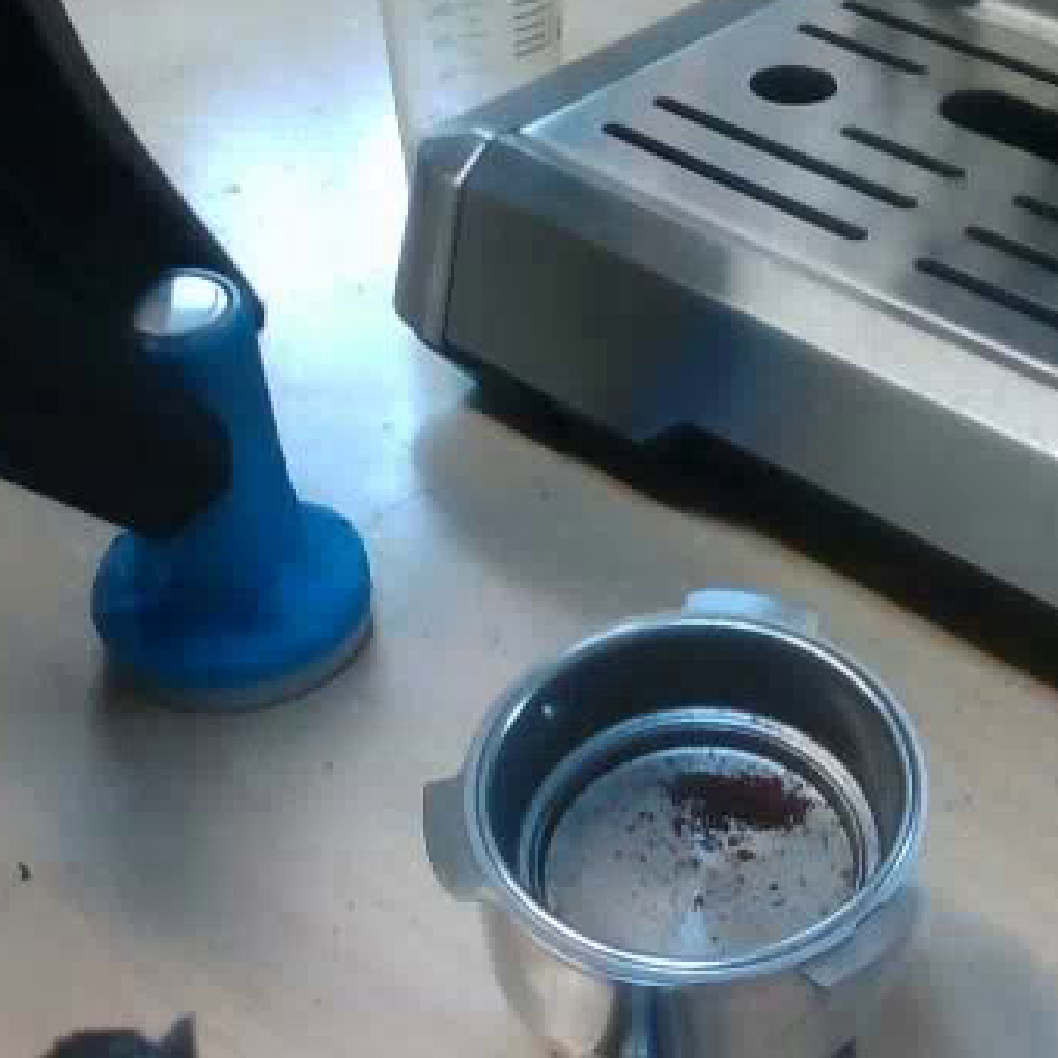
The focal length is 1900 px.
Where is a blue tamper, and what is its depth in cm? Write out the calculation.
Position in the image: (234, 614)
Opposite edges: (231, 284), (231, 707)
Span in the image = 707 − 284 = 423 px
True span ≈ 7.5 cm
Depth = focal length × true span ÷ span in the image = 1900 × 7.5 ÷ 423 = 33.7 cm
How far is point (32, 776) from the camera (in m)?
0.335
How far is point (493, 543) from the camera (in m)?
0.383
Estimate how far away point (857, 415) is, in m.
0.341
